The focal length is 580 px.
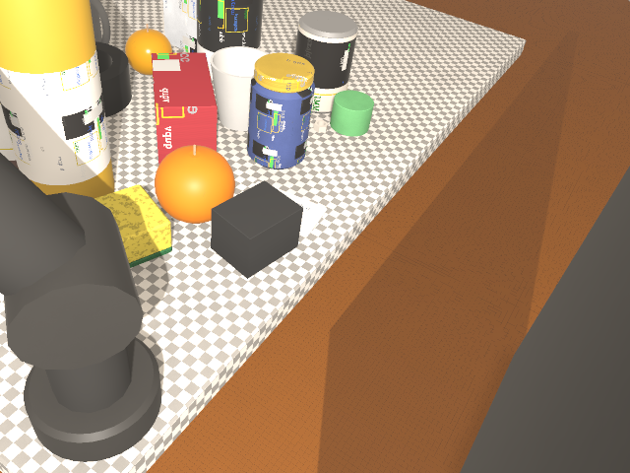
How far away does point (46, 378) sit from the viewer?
397mm

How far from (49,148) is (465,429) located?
1.08 m

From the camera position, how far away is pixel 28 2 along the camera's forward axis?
0.42 meters

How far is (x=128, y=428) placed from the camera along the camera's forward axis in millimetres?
384

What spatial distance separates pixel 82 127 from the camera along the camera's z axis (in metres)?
0.51

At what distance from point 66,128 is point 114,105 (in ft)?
0.69

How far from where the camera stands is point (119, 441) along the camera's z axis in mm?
387

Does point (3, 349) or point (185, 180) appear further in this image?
point (185, 180)

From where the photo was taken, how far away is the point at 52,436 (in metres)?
0.37

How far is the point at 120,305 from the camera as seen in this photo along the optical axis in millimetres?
310

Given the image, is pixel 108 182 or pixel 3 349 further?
pixel 108 182

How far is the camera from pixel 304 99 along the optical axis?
0.61 m

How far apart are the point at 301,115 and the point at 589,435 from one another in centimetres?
39.9

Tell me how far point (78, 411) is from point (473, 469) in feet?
2.51

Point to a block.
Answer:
(255, 228)

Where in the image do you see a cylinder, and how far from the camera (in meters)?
(351, 112), 0.712 meters

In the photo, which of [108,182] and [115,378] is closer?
[115,378]

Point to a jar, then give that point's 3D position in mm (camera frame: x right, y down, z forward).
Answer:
(280, 110), at (-37, -131, 607)

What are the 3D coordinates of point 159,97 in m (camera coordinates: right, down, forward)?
(-0.165, -0.148, 0.610)

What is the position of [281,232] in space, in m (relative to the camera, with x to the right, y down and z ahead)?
(-0.032, -0.004, 0.535)

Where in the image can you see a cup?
(232, 86)
